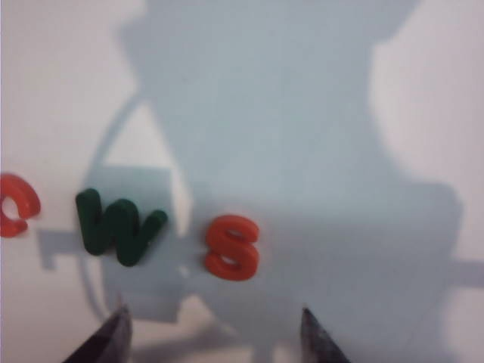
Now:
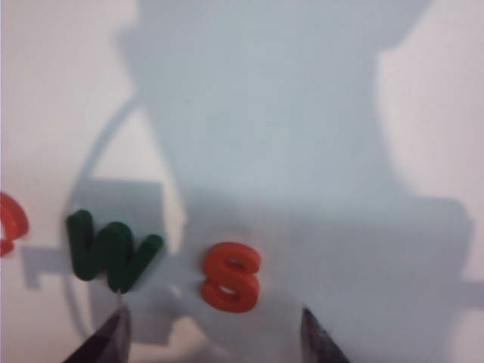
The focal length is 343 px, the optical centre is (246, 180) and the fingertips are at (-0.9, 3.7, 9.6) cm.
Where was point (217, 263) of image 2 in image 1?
[218, 234]
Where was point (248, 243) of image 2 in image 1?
[247, 216]
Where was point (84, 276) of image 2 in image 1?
[94, 251]
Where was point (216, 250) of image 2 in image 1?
[217, 222]
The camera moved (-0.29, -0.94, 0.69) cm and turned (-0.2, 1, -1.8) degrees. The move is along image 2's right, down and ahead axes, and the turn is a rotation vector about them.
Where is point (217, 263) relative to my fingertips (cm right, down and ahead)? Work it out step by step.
Same point in image 1: (218, 234)
Lens distortion: small
Without the rotation = (218, 234) rotated by (0.2, -1, 1.8) degrees = (210, 232)
Parallax in y = 232 − 263 = -31 px
Pixels from centre = 232 − 180 = 52 px
Depth = (focal length × move down − pixels from centre × move ahead) ÷ parallax = (343 × (-0.94) − 52 × 0.69) ÷ (-31) = (-322.42 − 35.88) ÷ (-31) = -358.3 ÷ (-31) = 11.6 cm
Right of the camera = (x − centre x) × depth ÷ focal length = (217 − 246) × 11.6 ÷ 343 = -1.0 cm
Down from the camera = (y − centre y) × depth ÷ focal length = (263 − 180) × 11.6 ÷ 343 = 2.8 cm
Offset = (right, down, depth) − fingertips = (-1.0, 2.8, 11.6) − (-0.9, 3.7, 9.6) = (-0.1, -0.9, 2.0) cm
Between the fingers? no
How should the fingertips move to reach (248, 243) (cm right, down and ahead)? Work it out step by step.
Same point in image 1: (247, 216)
Lens distortion: small
Without the rotation = (247, 216) rotated by (0.2, -1, 1.8) degrees = (240, 215)
Parallax in y = 215 − 243 = -28 px
Pixels from centre = 215 − 180 = 35 px
Depth = (focal length × move down − pixels from centre × move ahead) ÷ parallax = (343 × (-0.94) − 35 × 0.69) ÷ (-28) = (-322.42 − 24.15) ÷ (-28) = -346.57 ÷ (-28) = 12.4 cm
Right of the camera = (x − centre x) × depth ÷ focal length = (248 − 246) × 12.4 ÷ 343 = 0.1 cm
Down from the camera = (y − centre y) × depth ÷ focal length = (243 − 180) × 12.4 ÷ 343 = 2.3 cm
Offset = (right, down, depth) − fingertips = (0.1, 2.3, 12.4) − (-0.9, 3.7, 9.6) = (1.0, -1.4, 2.8) cm
Between the fingers? no
